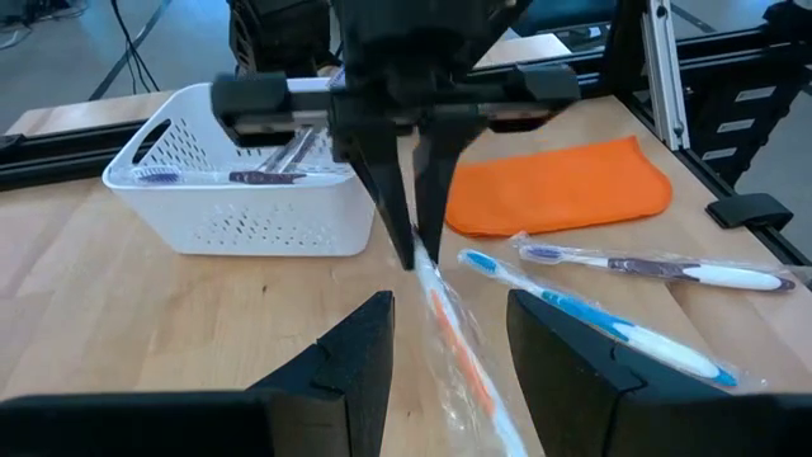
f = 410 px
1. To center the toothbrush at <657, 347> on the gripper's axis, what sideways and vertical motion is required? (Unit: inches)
Right 6 inches and down 4 inches.
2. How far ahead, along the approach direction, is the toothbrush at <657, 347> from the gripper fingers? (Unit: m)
0.12 metres.
